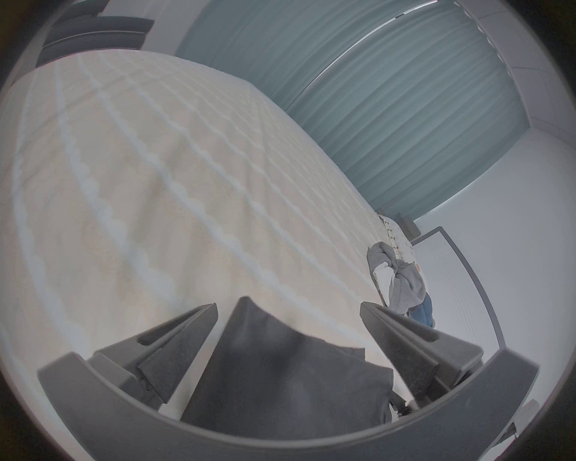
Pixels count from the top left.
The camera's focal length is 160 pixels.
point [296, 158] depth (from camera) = 47 centimeters.
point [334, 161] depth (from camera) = 135 centimeters.
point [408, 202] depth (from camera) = 137 centimeters.
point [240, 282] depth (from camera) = 15 centimeters.
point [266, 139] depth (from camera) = 39 centimeters.
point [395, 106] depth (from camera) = 92 centimeters.
